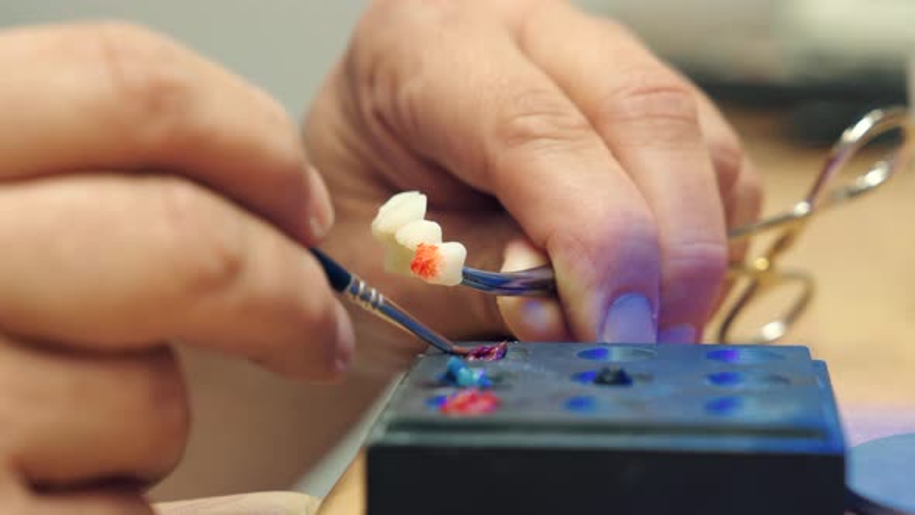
**Question:** Is it the case that the surface at x=72, y=208 is closer to the camera than the white tooth crown near x=410, y=239? (yes/no)
**Answer:** yes

**Question:** Of the surface at x=504, y=112 and the pink paste dab near x=470, y=402, which sits deeper in the scene?
**Answer:** the surface at x=504, y=112

**Question:** The fine paintbrush is how far from the camera?
**Answer:** roughly 367 millimetres

**Question:** I'd like the distance from the camera to the surface at x=704, y=270.
**Answer:** roughly 469 millimetres

**Question:** The surface at x=24, y=393: less than 700 millimetres from camera? (yes/no)
**Answer:** yes

